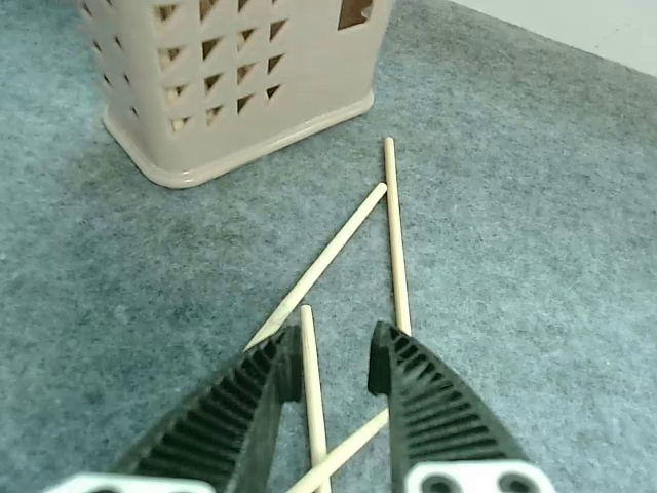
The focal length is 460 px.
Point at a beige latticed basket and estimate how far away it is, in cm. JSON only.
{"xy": [235, 82], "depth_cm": 21.5}
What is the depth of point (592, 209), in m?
0.290
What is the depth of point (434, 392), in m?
0.098
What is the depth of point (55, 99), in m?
0.253
